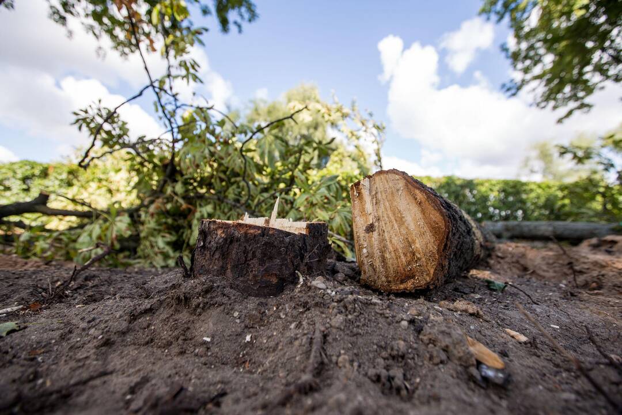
the depth at the cut log at (260, 252)?
72.8 cm

Tell me the distance from the viewpoint to the point at (280, 270).
72.9 cm

Could you estimate how far the point at (288, 283) is from the camera?
73.7 cm

Q: distance between the point at (288, 283) and the cut log at (260, 252)?
9.6 cm

Compute the depth of the point at (211, 240) in camera coordinates.
75.1 cm

